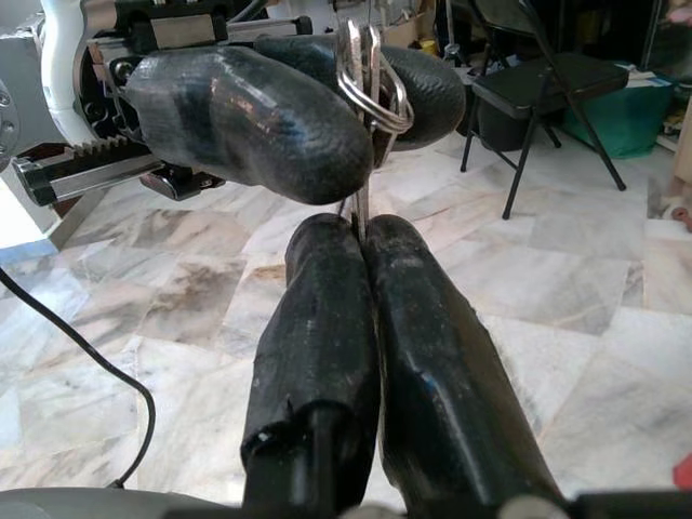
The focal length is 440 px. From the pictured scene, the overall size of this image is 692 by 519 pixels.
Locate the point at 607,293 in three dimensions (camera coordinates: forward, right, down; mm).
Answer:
(1139, 690, 107)

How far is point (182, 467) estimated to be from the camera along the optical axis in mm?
1008

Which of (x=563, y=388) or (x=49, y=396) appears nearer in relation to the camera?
(x=563, y=388)

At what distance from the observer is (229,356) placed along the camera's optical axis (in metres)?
1.24

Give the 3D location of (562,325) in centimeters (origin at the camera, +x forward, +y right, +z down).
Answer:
(108.9, 54.7, 18.4)

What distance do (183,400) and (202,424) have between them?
109 millimetres

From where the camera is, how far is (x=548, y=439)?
88.6 centimetres

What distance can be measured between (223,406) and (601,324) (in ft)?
3.20

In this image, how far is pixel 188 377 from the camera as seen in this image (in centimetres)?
120.9

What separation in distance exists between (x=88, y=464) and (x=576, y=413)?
1.16 meters

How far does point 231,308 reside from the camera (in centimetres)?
140.5

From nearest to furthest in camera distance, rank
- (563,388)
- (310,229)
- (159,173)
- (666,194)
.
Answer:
(310,229)
(159,173)
(563,388)
(666,194)

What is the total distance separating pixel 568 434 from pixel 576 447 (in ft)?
0.09

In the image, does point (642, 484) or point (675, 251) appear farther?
point (675, 251)

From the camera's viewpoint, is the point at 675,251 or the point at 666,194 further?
the point at 666,194

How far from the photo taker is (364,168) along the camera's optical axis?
0.267 ft

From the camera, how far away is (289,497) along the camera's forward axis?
0.07 metres

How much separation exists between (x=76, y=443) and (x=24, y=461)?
0.13m

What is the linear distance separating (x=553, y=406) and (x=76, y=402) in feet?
4.13

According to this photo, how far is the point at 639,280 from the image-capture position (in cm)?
115.2

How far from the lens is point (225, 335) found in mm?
1311

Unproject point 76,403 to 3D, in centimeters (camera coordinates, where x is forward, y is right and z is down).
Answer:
(122.5, -76.9, 43.0)

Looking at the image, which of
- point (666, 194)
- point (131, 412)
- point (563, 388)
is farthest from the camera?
point (666, 194)
